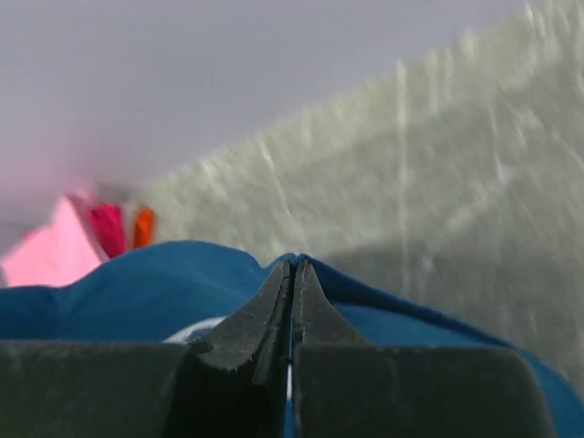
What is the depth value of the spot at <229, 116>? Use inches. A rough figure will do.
24 inches
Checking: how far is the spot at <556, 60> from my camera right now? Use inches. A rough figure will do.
18 inches
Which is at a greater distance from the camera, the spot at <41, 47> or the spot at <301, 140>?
The spot at <301, 140>
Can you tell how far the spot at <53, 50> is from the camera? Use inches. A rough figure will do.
17 inches
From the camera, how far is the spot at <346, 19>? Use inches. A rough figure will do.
18 inches
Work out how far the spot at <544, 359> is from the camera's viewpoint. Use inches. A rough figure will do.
17 inches
